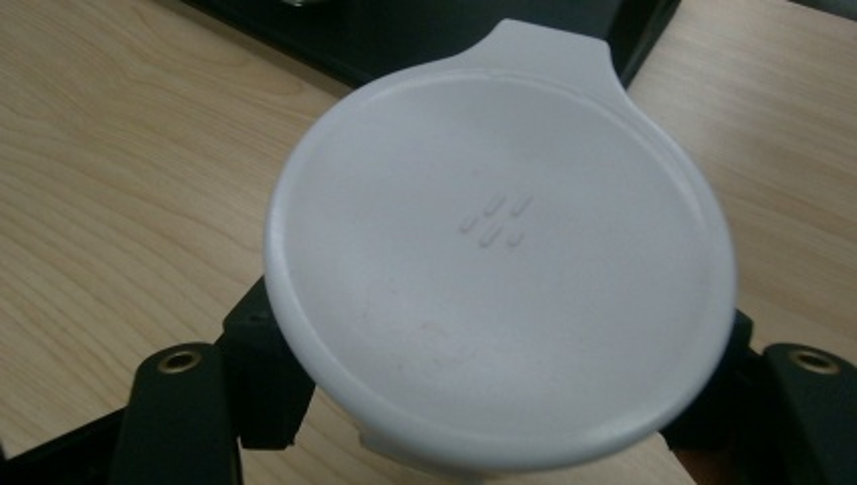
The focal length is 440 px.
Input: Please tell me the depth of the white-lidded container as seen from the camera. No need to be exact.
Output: around 65 millimetres
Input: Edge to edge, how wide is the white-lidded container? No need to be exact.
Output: around 69 millimetres
